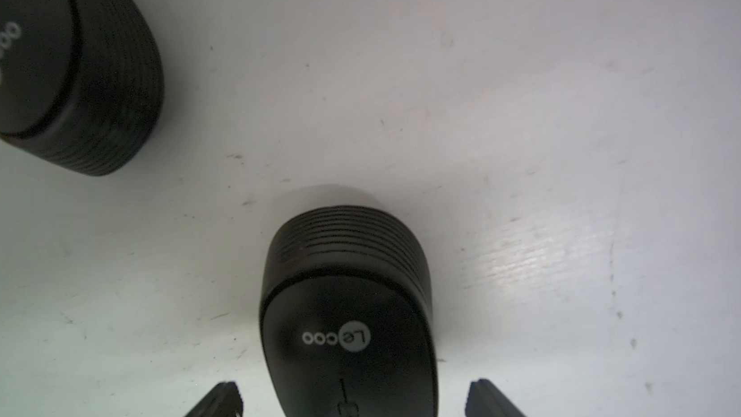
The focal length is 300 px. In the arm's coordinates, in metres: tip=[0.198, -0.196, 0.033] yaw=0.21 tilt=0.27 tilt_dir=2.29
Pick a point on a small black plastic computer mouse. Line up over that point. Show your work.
Small black plastic computer mouse: at (346, 290)
Going straight down, the gripper lands at: (355, 394)
Error right in the image ≈ -0.002 m
Error up in the image ≈ 0.035 m
Image right, in the arm's axes = (cos(yaw), sin(yaw)) = (cos(0.21), sin(0.21)) = (0.978, 0.208)
Image up, in the arm's axes = (-sin(yaw), cos(yaw)) = (-0.208, 0.978)
Move = error right · image right + error up · image up = -0.002 · (0.978, 0.208) + 0.035 · (-0.208, 0.978) = (-0.009, 0.034) m
New position = tip + move = (0.198, -0.196) + (-0.009, 0.034) = (0.189, -0.162) m
Length of the move = √((-0.009)² + 0.034²) = 0.035 m
Lined up before the move (within 0.02 m)? 0.035 ≥ 0.02, so no
